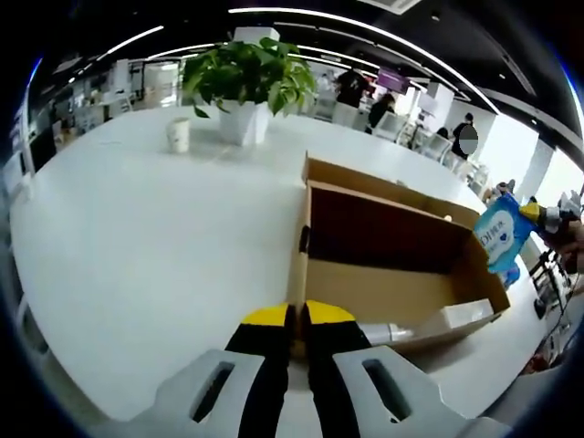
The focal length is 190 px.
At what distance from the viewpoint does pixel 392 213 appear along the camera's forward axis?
0.205 meters

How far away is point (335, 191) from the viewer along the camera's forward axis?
0.639ft

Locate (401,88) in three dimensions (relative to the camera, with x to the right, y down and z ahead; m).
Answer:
(1.729, -2.191, 2.359)

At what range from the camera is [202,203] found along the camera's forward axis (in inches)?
11.24

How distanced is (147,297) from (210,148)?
40.9 centimetres

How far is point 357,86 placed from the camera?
2.130 m

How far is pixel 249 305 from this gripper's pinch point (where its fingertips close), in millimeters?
87

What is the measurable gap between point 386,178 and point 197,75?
21.99 inches

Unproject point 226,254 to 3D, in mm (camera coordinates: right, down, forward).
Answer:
(-90, 45, 227)

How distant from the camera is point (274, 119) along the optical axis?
31.29 inches

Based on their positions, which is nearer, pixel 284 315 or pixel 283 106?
pixel 284 315

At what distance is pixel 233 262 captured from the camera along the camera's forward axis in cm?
22.0

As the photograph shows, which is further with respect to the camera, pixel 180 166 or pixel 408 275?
pixel 180 166

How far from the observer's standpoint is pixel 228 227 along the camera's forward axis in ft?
0.853

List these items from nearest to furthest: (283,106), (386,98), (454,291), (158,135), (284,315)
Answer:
1. (284,315)
2. (454,291)
3. (283,106)
4. (158,135)
5. (386,98)

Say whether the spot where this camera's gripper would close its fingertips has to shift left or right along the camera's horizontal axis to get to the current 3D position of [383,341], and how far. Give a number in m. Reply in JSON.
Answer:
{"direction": "right", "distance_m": 0.084}

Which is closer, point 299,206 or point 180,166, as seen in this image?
point 299,206

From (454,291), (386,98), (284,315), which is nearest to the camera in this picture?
(284,315)

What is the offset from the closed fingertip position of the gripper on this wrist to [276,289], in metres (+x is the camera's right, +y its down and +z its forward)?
(-0.022, 0.030, 0.081)

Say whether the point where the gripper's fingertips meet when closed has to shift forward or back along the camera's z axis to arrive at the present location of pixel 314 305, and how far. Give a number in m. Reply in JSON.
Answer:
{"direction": "back", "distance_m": 0.022}

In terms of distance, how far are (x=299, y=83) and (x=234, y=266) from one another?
478 mm

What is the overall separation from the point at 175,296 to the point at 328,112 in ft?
10.277

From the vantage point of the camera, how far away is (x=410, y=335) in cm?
15.7

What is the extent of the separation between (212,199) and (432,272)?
0.383 metres

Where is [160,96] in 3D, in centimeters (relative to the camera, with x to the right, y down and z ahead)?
(-330.2, -290.5, 299.7)

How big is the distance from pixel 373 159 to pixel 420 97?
11.448 ft

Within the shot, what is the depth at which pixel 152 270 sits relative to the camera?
0.180 meters
